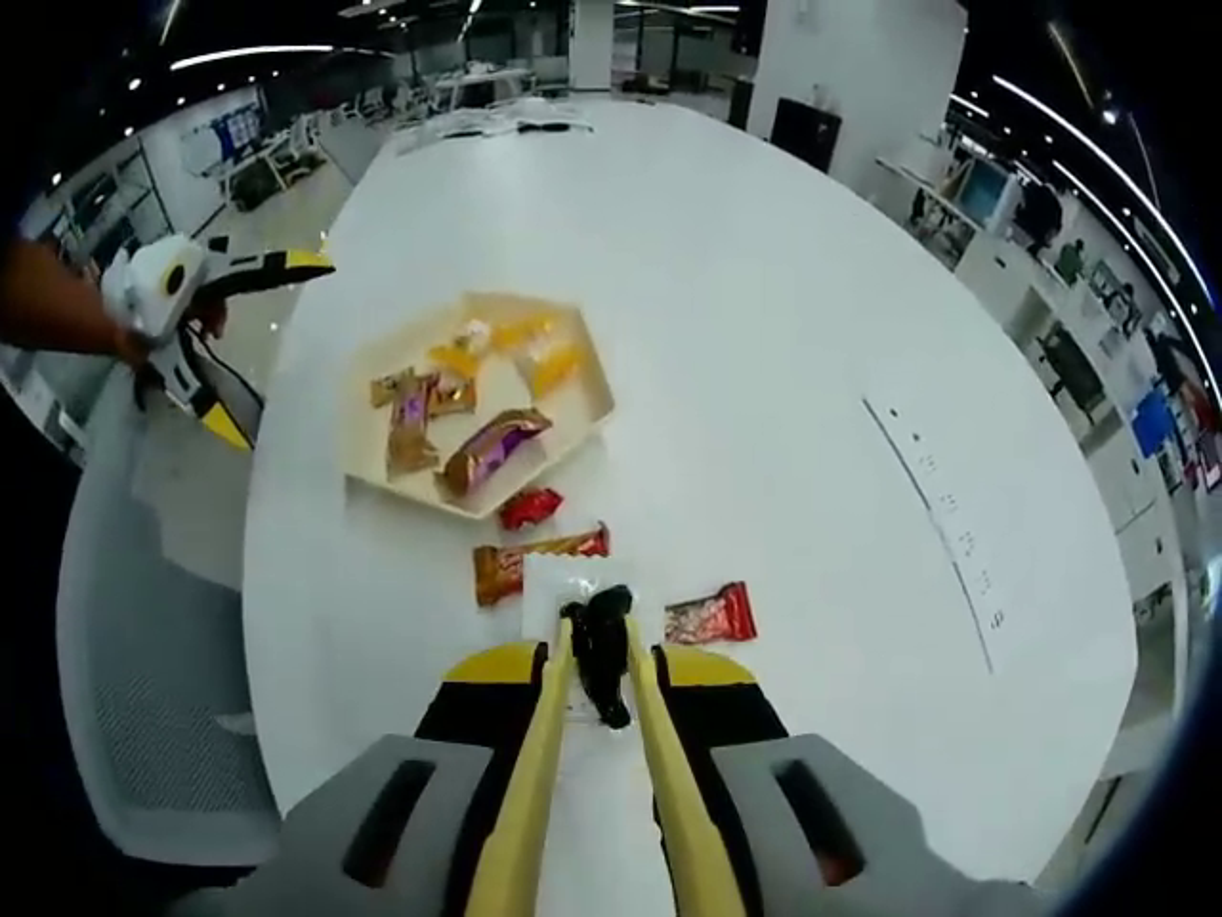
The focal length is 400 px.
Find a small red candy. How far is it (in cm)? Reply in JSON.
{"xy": [531, 505], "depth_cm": 24.7}
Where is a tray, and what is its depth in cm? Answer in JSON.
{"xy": [579, 405], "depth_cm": 29.7}
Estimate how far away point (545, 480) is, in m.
0.28
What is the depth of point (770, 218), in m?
0.52
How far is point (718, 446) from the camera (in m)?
0.29
